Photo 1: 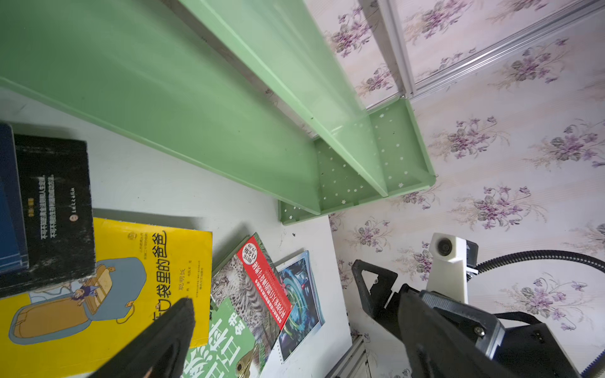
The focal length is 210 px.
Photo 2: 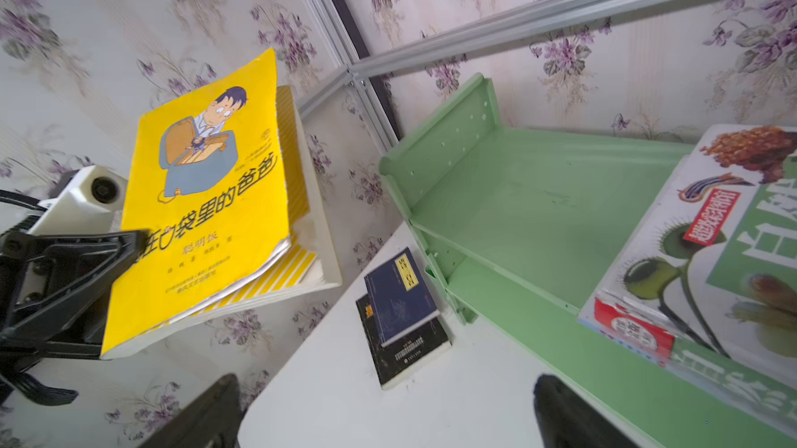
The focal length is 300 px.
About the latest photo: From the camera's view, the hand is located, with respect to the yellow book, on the right.
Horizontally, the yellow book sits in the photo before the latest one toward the left.
